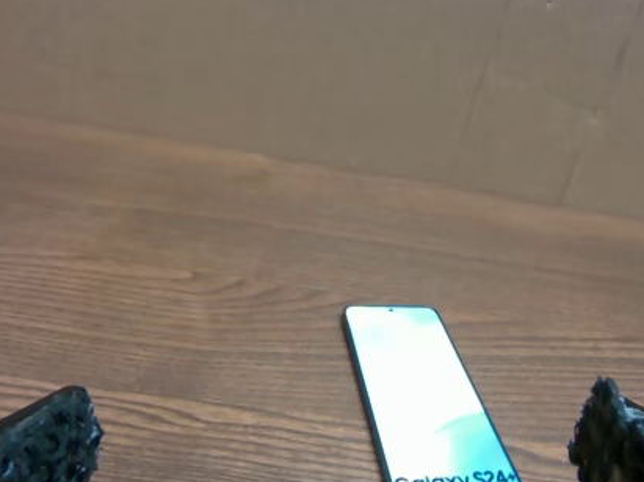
(1) Is a brown cardboard wall in the frame? Reply YES or NO.
Solution: YES.
(2) For point (307, 169) and point (44, 318), which is farther from the camera?
Solution: Point (307, 169).
